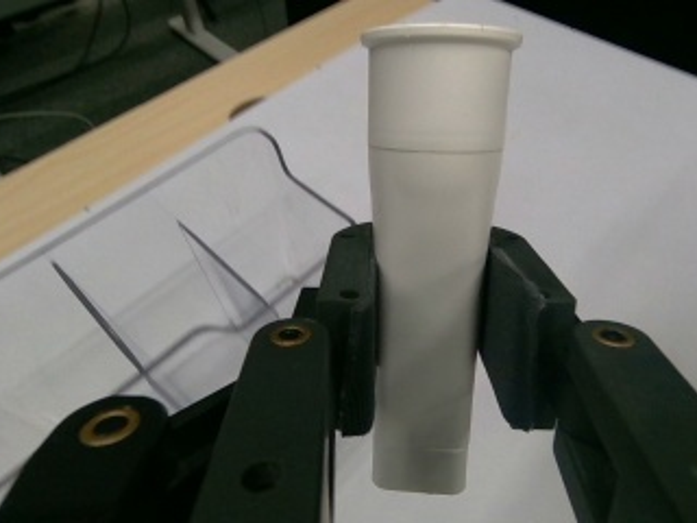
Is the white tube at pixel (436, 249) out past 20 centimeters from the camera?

nope

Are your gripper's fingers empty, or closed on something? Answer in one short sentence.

They are closed on an object.

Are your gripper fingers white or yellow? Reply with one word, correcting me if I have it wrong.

Black

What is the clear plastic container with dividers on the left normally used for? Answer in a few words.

Sorting and holding small items

